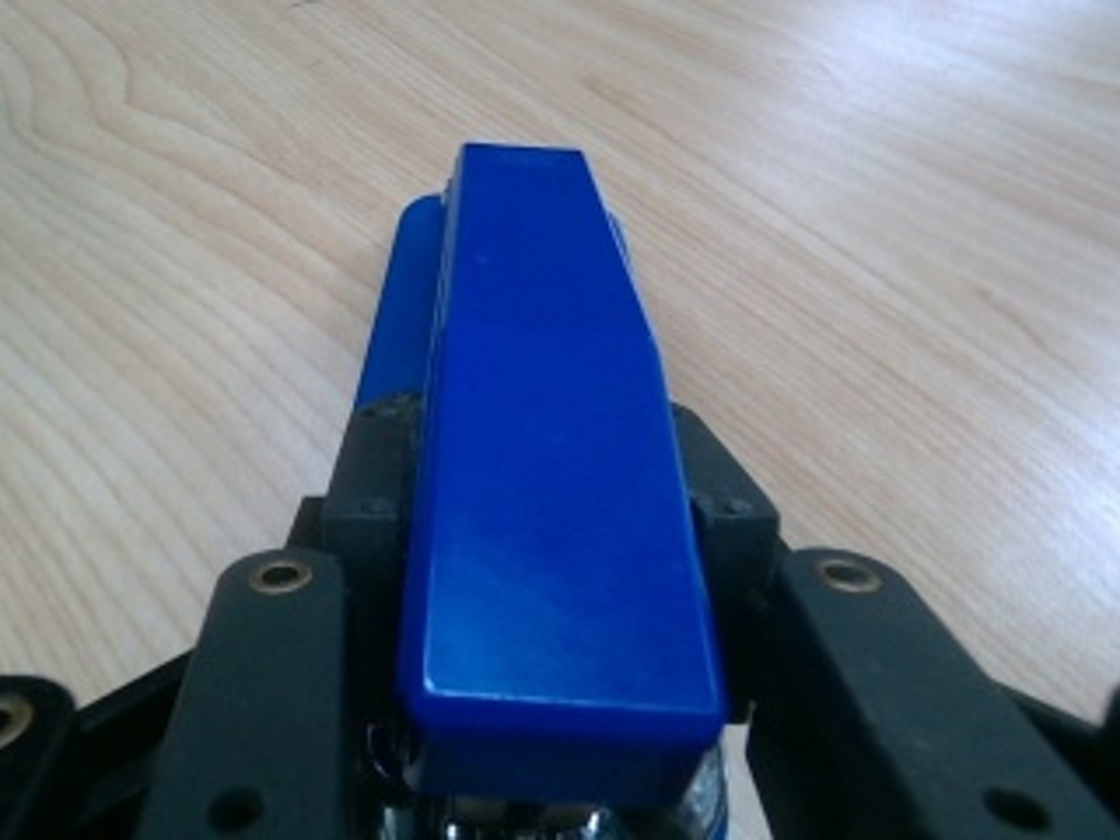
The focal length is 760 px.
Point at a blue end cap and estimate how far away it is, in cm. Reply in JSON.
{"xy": [558, 673], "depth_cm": 6.1}
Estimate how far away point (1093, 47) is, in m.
0.239
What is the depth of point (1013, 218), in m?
0.185
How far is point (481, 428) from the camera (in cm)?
8.0
